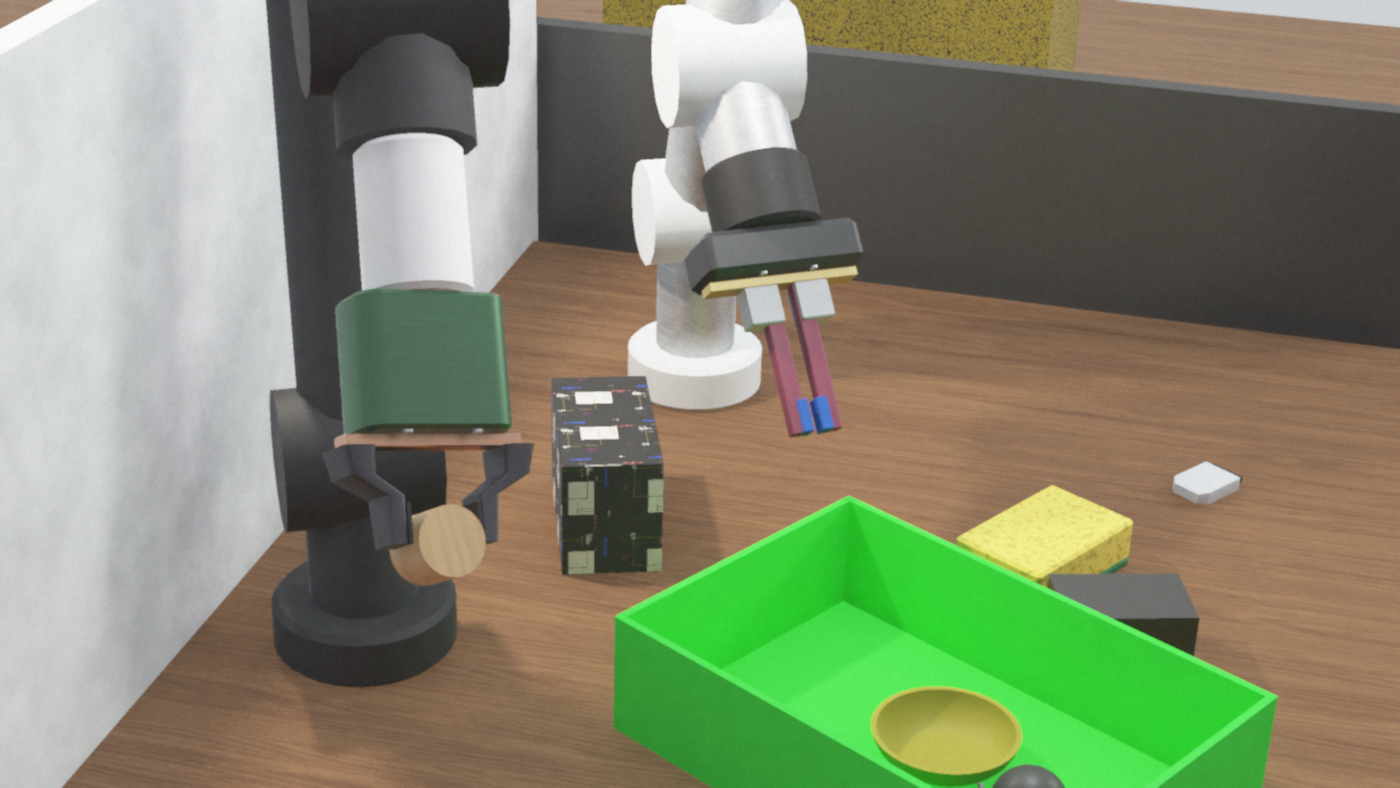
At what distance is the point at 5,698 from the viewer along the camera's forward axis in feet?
3.683

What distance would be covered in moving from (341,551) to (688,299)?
0.413m

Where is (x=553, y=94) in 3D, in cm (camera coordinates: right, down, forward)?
(-12.4, -25.4, 186.6)

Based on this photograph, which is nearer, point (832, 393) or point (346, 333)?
point (346, 333)

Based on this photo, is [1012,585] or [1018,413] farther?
[1018,413]

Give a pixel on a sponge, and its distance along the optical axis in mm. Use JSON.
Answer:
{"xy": [1052, 537], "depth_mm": 1396}

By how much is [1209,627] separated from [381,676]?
0.510m

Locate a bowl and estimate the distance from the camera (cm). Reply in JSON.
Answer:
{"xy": [946, 735], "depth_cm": 124.2}

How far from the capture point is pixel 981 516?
1.487 metres

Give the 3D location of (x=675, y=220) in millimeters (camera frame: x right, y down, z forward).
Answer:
(-17, -122, 1553)

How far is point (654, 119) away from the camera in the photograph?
6.079 feet

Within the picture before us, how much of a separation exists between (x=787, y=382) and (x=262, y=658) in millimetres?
356

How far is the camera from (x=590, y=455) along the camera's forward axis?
1.383 metres

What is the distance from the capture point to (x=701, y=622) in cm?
127.8

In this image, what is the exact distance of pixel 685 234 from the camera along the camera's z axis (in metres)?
1.559

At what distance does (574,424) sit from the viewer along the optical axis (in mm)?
1420

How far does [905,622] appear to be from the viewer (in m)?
1.347

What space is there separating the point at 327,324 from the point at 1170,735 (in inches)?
20.52

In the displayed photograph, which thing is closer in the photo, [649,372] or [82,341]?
[82,341]
